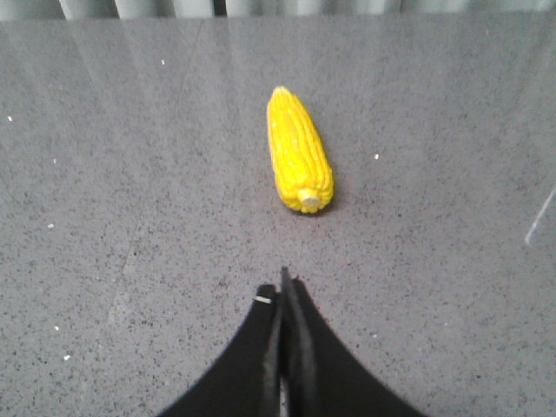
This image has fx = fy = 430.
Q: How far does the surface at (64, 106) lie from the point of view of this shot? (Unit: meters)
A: 0.511m
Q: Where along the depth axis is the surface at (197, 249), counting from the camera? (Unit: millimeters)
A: 365mm
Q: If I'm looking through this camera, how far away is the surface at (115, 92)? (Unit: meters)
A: 0.531m
